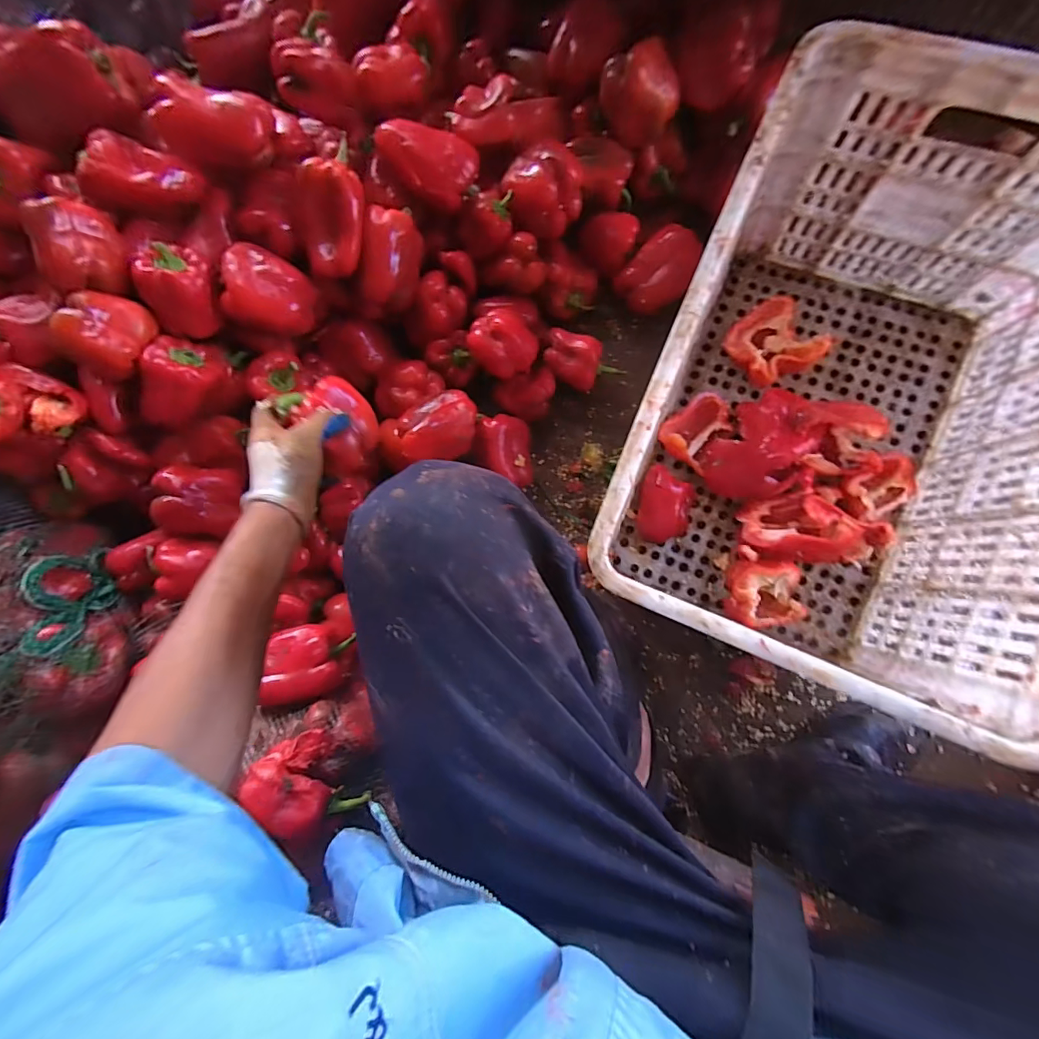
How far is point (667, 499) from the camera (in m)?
0.567
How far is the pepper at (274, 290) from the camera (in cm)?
55.5
